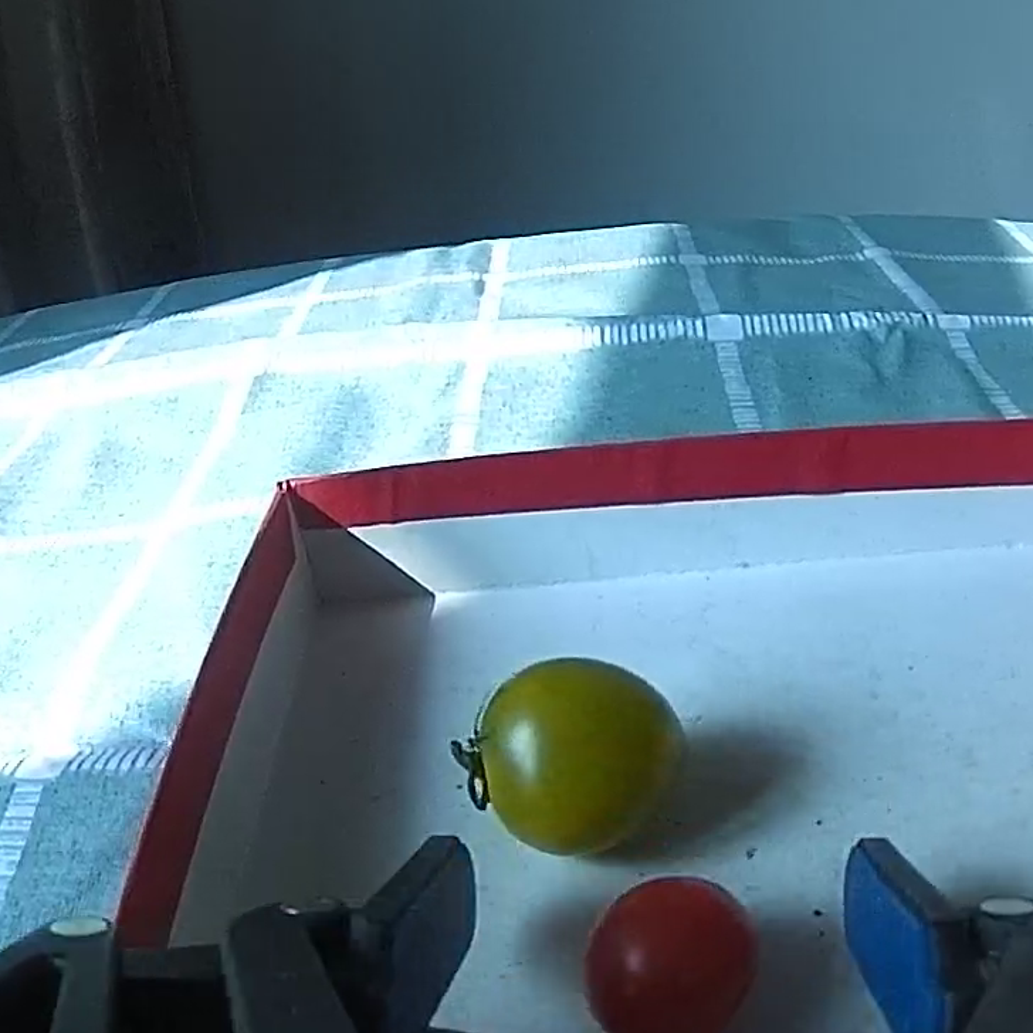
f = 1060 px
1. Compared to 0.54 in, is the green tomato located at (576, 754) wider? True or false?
true
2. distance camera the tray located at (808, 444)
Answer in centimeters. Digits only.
25.1
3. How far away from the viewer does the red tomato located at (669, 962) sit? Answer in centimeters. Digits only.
14.2
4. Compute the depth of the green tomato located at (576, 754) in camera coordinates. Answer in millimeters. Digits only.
170
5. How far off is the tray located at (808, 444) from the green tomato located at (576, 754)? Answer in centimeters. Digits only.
11.3
